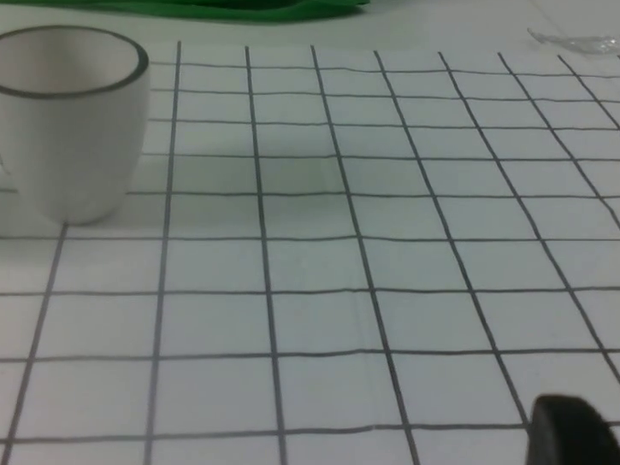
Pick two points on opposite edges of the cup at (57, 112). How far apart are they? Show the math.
Physical size ≈ 9.4 cm
Edges: (57, 26), (57, 221)
Apparent size = 221 − 26 = 195 px
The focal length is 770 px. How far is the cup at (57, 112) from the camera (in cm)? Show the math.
Distance from the camera = focal length × physical size / apparent size = 770 × 9.4 / 195 = 37.1 cm
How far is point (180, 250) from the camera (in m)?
0.366
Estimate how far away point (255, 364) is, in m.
0.312
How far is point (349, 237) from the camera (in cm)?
38.7
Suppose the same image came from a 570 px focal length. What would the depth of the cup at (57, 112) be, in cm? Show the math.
Distance from the camera = focal length × physical size / apparent size = 570 × 9.4 / 195 = 27.5 cm
